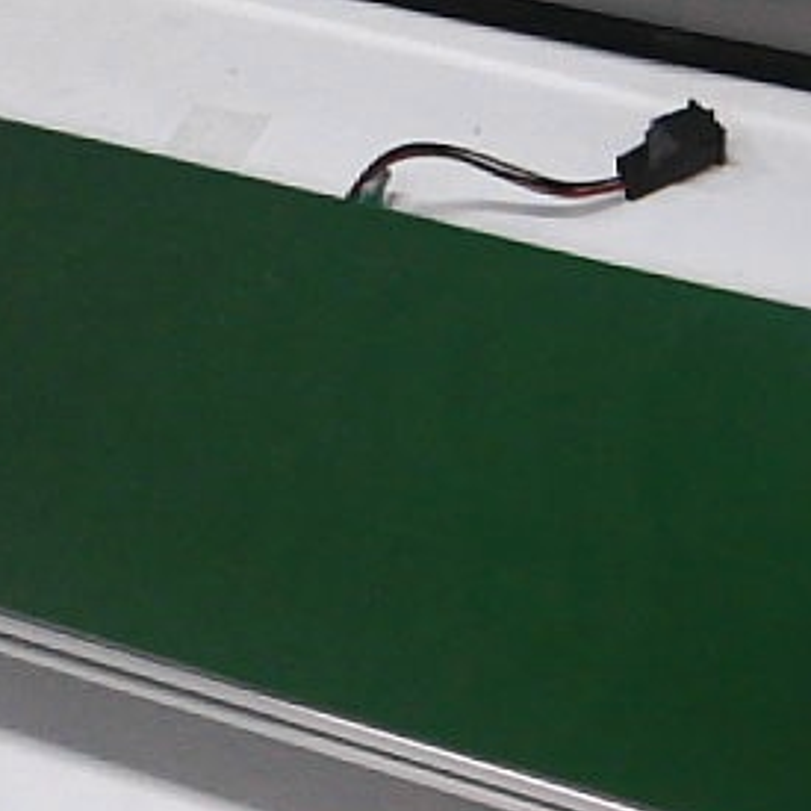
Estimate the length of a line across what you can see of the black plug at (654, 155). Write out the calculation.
Actual size ≈ 3.8 cm
Edge pixels: (618, 171), (718, 127)
Apparent size = √((718 − 618)² + (171 − 127)²) = 109 px
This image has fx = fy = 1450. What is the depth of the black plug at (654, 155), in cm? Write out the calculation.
Depth = focal length × actual size / apparent size = 1450 × 3.8 / 109 = 50.6 cm
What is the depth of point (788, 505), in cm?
34.4
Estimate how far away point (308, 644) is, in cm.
32.6
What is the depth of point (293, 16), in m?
0.565
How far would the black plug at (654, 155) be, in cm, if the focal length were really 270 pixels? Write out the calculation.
Depth = focal length × actual size / apparent size = 270 × 3.8 / 109 = 9.4 cm
